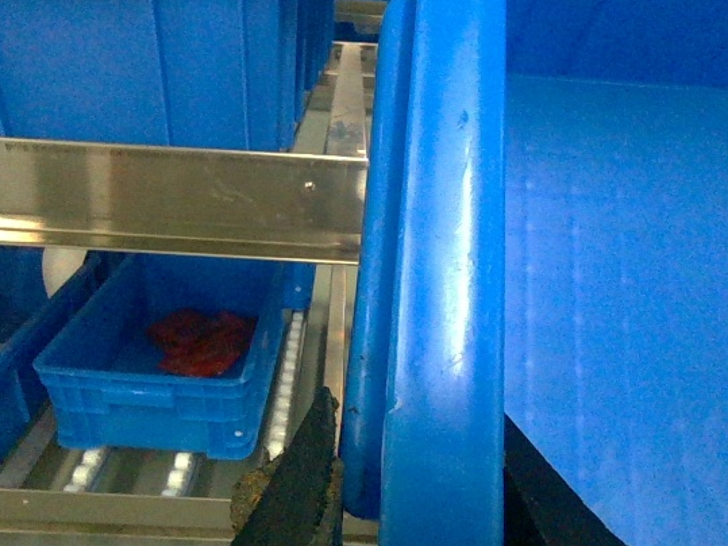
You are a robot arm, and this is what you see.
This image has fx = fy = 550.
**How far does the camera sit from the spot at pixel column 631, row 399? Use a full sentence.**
The spot at pixel column 631, row 399 sits 0.238 m from the camera.

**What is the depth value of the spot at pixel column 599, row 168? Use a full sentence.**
The depth of the spot at pixel column 599, row 168 is 0.262 m.

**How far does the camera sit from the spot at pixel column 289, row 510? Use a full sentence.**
Seen from the camera, the spot at pixel column 289, row 510 lies at a depth of 0.074 m.

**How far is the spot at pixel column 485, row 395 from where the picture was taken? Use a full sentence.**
The spot at pixel column 485, row 395 sits 0.072 m from the camera.

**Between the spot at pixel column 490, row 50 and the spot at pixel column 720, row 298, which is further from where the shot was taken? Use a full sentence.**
Between the spot at pixel column 720, row 298 and the spot at pixel column 490, row 50, the one lying at greater depth is the spot at pixel column 720, row 298.

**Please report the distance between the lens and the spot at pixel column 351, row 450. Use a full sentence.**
By my estimate, the spot at pixel column 351, row 450 is 0.083 m from the camera.

